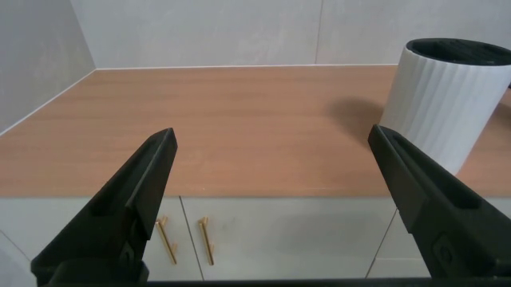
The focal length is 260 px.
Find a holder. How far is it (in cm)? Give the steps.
Location: (443, 95)
Edge pixels: (398, 64), (489, 116)
Span in the image = sqrt((489 - 398)^2 + (116 - 64)^2) = 105 px
Actual span: about 13.7 cm
Depth = focal length * actual span / span in the image = 260 * 13.7 / 105 = 33.9 cm
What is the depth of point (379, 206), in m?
0.425
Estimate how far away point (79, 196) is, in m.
0.405
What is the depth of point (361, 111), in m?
0.582
